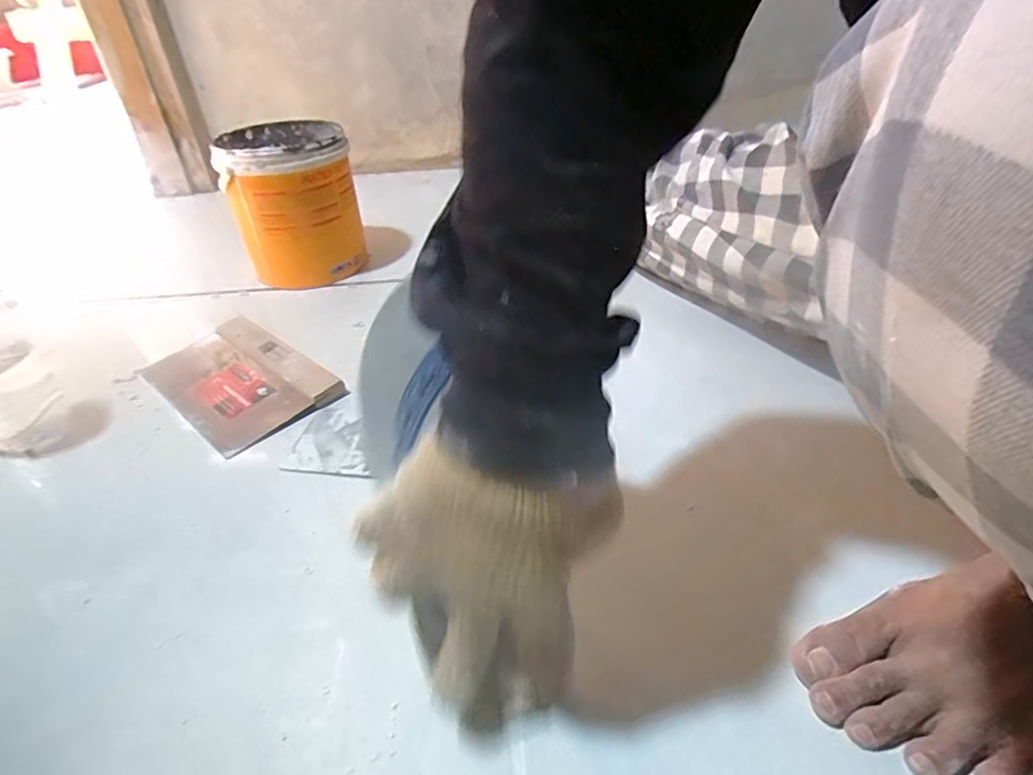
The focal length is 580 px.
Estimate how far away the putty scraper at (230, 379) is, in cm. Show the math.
Edges: (139, 371), (345, 393)
Real size ~ 20.2 cm
Apparent size = sqrt((345 - 139)**2 + (393 - 371)**2) = 207 px
Depth = focal length * real size / apparent size = 580 * 20.2 / 207 = 56.6 cm
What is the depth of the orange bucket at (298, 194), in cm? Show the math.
Edges: (274, 121), (303, 289)
Real size ~ 22.0 cm
Apparent size = sqrt((303 - 274)**2 + (289 - 121)**2) = 170 px
Depth = focal length * real size / apparent size = 580 * 22.0 / 170 = 75.1 cm
